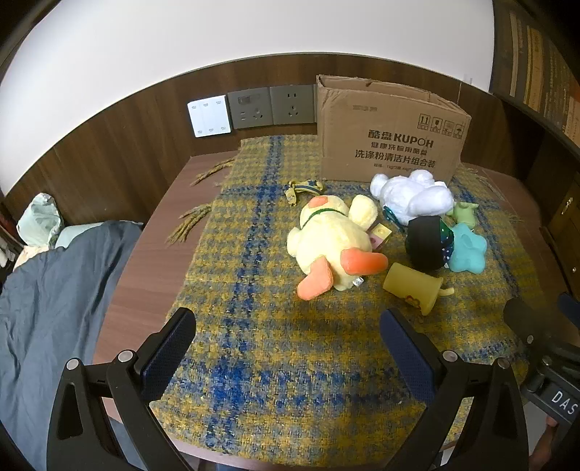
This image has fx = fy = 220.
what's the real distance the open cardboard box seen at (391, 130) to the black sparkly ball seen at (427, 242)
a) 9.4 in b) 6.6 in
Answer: b
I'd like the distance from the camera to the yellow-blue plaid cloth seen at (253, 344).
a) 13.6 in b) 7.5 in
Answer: b
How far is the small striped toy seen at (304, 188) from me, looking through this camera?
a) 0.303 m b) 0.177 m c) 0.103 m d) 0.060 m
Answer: a
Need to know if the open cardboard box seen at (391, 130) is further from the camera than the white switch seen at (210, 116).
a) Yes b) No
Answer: b
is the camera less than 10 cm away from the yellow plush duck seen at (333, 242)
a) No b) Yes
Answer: a
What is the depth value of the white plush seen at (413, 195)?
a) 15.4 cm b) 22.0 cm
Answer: b
